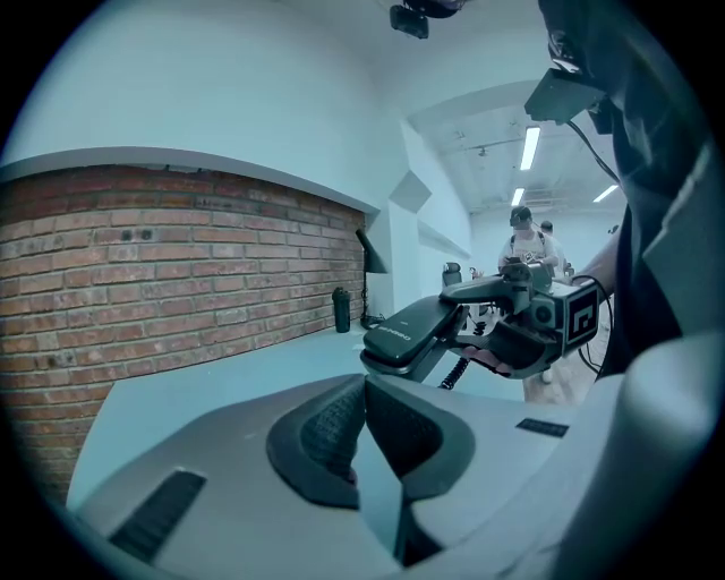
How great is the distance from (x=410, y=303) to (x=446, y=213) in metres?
1.836

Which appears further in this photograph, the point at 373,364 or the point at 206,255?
the point at 206,255

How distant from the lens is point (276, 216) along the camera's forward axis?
2.064 feet

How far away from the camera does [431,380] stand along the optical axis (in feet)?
1.252

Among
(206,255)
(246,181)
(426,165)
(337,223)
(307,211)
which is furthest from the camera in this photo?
(426,165)

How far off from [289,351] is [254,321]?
0.176 meters

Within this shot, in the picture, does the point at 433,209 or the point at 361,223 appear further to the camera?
the point at 433,209

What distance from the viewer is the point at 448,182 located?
8.427 ft

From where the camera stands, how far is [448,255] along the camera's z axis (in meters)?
2.720

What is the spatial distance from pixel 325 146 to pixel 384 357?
34.42 inches

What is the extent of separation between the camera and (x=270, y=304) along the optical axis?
2.038ft

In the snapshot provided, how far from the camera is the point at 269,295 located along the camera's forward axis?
2.031 ft

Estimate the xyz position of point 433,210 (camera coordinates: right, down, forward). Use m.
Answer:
(0.766, -0.846, 1.701)

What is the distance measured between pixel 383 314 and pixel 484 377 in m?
0.708

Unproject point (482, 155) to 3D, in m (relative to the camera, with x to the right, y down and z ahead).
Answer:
(2.122, -2.358, 2.240)

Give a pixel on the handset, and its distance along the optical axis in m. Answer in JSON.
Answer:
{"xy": [409, 330], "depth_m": 0.129}

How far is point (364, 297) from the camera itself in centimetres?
90.5

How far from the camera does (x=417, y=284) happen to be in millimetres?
1205
